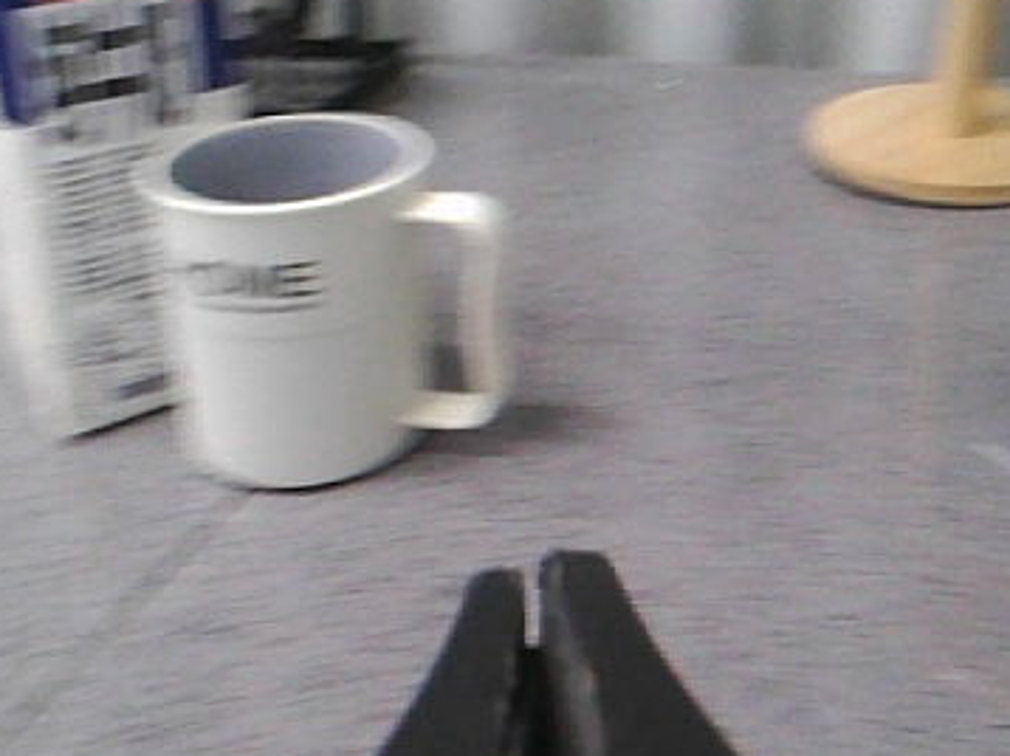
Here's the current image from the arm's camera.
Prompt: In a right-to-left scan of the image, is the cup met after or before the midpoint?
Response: after

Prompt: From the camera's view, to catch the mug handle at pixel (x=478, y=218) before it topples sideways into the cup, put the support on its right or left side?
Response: left

